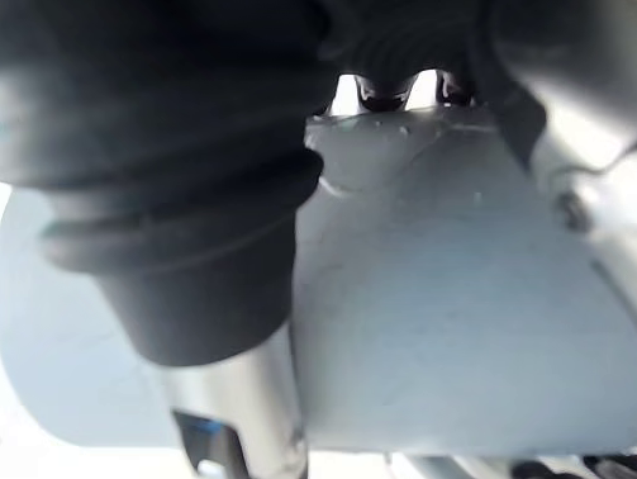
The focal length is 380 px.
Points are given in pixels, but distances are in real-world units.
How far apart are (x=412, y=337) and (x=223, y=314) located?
0.129ft

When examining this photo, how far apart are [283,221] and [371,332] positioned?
3.3cm

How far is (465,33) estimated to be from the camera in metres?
0.069

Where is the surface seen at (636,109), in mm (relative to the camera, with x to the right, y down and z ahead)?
(52, -21, 65)

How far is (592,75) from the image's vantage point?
0.067 metres

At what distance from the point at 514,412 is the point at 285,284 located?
0.052 metres

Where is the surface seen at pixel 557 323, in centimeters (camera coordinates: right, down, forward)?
(4.6, 1.6, 7.7)

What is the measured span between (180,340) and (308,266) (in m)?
0.029

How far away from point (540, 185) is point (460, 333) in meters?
0.032

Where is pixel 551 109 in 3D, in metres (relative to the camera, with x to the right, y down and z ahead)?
(0.039, -0.022, 0.067)

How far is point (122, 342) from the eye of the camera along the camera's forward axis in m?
0.080

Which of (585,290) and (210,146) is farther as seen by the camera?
(585,290)

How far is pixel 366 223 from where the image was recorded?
79 mm

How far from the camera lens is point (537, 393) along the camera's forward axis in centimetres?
7.7

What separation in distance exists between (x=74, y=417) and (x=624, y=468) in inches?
5.88

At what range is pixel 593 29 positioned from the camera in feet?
0.213

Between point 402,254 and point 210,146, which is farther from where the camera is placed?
point 402,254

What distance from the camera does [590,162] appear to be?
64mm

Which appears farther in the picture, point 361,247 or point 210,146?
point 361,247

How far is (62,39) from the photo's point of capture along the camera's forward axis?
0.133 feet

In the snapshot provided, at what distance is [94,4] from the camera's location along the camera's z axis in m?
0.040
